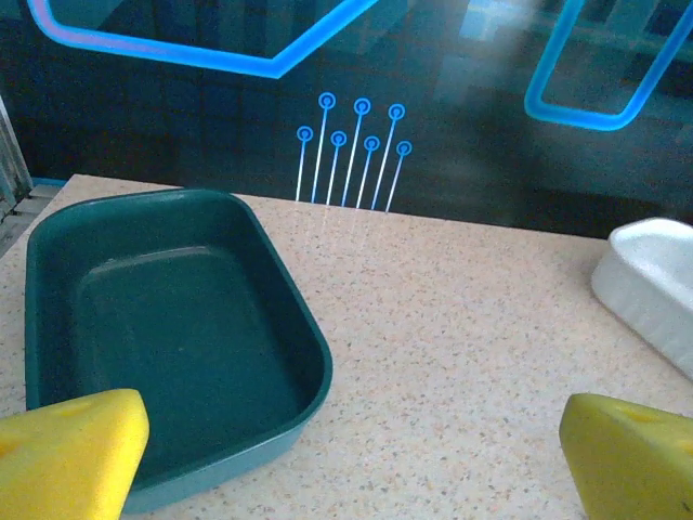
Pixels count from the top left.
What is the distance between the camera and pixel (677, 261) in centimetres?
approximately 50.4 cm

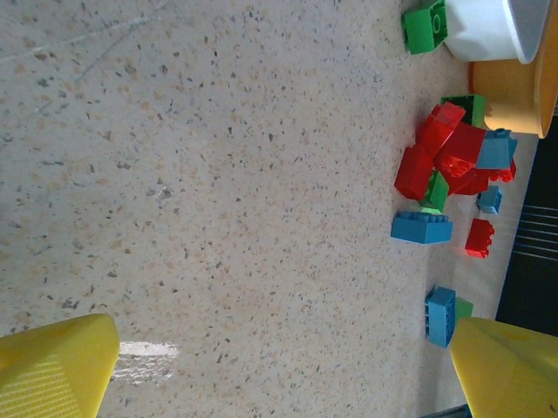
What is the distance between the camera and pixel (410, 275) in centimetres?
approximately 34.9 cm

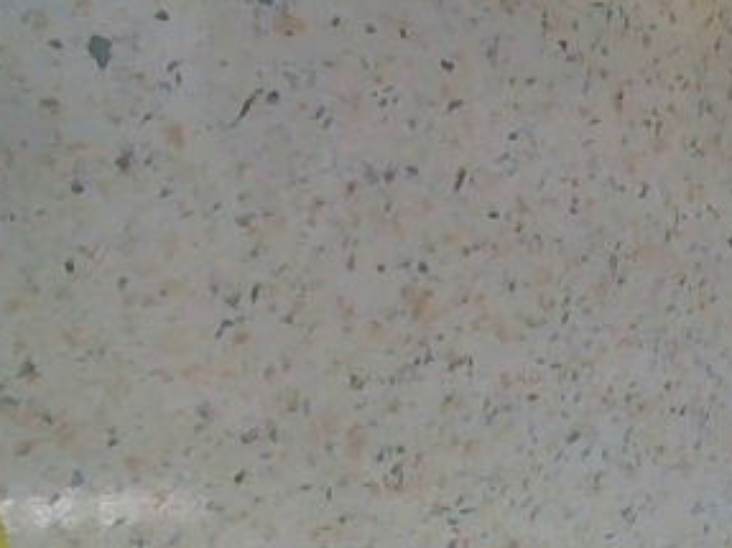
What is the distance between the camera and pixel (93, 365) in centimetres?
approximately 14.9 cm

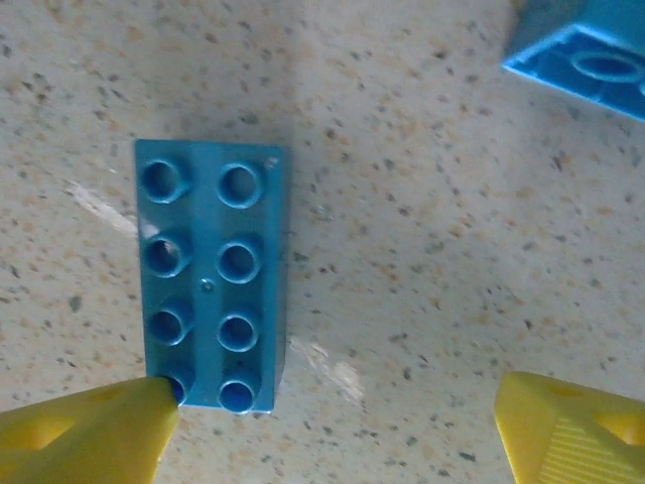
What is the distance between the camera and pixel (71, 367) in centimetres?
approximately 11.7 cm

